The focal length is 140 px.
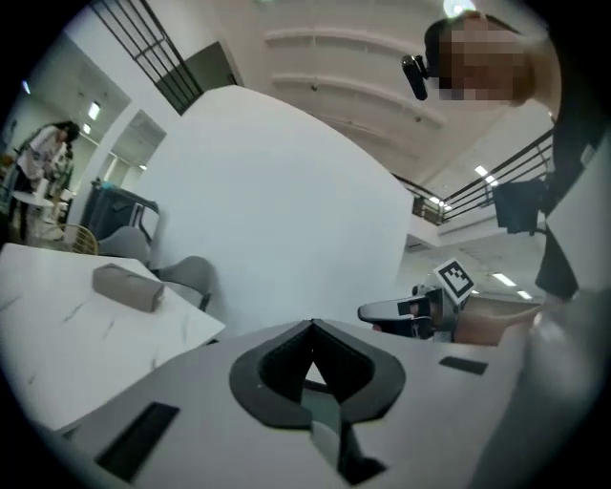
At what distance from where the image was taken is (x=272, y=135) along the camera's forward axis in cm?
138.4

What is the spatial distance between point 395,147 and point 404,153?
0.422 meters

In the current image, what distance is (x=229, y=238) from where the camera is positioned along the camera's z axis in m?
1.199

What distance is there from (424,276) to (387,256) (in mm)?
3838

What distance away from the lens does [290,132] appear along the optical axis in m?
1.381

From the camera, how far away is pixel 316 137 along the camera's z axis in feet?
4.449

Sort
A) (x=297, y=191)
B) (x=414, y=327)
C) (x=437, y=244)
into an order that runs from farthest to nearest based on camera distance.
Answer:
(x=437, y=244) > (x=297, y=191) > (x=414, y=327)

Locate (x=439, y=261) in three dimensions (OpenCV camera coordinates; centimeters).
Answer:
(410.2, 43.7, 361.2)

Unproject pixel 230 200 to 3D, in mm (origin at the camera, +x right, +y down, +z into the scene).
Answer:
(-761, -459, 1262)

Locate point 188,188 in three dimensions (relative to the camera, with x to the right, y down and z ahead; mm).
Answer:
(-1386, -677, 1309)

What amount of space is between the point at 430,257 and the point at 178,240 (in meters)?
5.685

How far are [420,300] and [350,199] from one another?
3.863 ft

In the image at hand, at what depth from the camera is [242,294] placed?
3.673ft

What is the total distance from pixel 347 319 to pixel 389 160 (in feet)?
19.985

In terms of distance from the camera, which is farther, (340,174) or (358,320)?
(340,174)

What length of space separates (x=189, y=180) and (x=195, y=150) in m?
0.530

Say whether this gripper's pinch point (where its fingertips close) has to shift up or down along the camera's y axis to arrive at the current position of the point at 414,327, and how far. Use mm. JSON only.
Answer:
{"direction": "down", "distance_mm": 69}

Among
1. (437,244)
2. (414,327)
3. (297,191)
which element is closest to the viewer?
(414,327)

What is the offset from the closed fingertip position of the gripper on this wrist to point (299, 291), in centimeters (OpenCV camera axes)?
(-8.5, 30.1, 100.6)

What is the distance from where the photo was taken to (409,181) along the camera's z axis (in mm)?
3069

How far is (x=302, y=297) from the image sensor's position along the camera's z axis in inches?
43.65

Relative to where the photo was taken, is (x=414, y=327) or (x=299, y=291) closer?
(x=414, y=327)

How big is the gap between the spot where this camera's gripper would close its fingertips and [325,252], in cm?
105.7

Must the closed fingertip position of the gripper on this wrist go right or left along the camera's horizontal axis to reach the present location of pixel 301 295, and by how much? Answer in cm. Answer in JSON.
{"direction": "left", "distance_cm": 7.0}

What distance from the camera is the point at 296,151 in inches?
52.35

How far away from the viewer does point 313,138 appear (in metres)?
1.353

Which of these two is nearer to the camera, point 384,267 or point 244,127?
point 384,267
